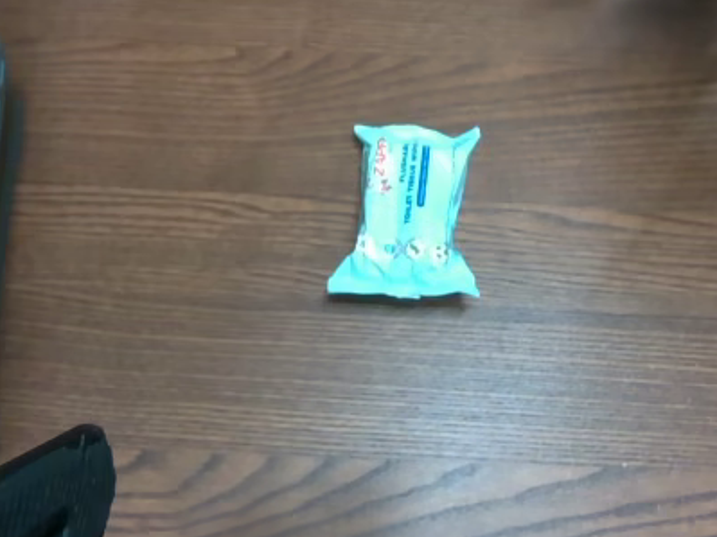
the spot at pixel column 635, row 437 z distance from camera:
320 millimetres
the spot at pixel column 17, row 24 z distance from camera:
454 millimetres
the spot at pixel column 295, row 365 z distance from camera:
346 millimetres
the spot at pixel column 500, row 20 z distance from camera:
439 millimetres
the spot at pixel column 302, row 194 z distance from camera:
388 millimetres
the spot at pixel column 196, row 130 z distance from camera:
411 millimetres
